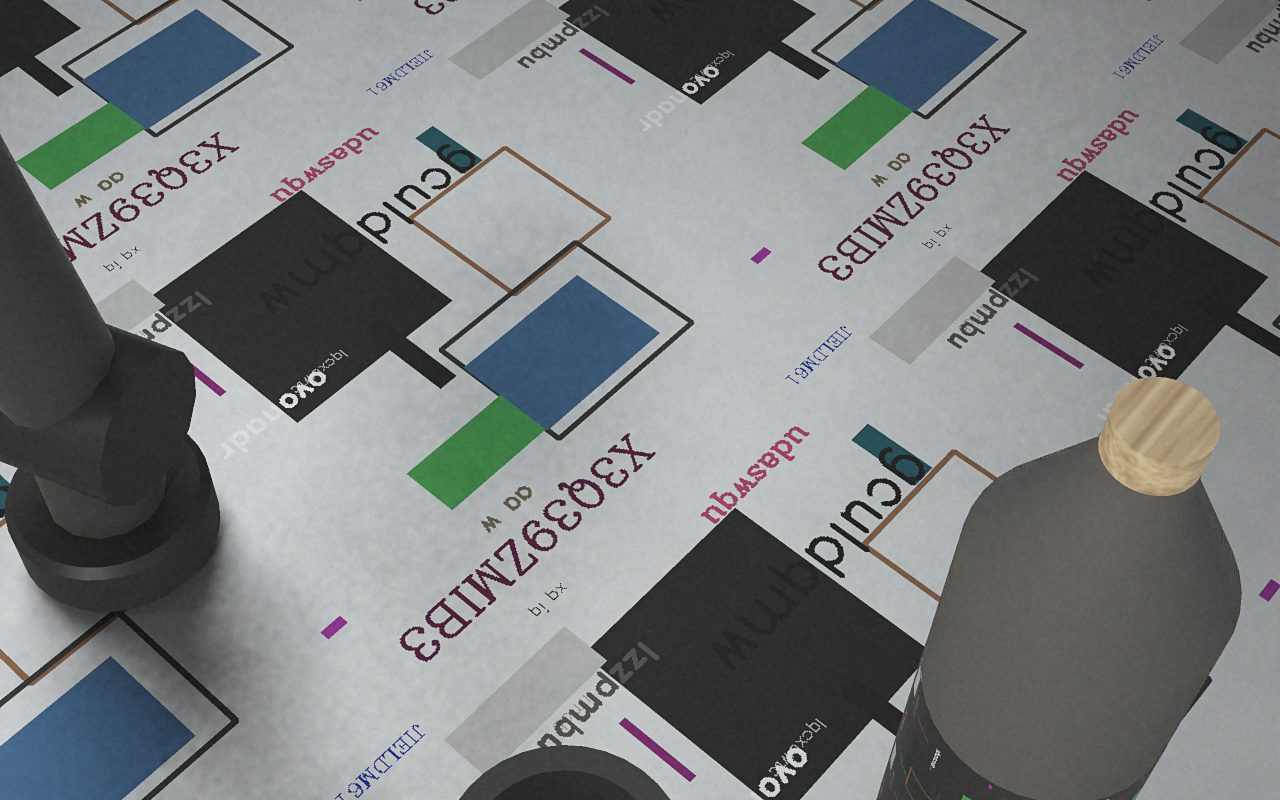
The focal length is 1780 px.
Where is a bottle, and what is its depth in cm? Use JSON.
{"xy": [1075, 616], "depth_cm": 52.3}
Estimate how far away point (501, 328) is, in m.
0.908
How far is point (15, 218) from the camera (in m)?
0.618
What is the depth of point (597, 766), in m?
0.711
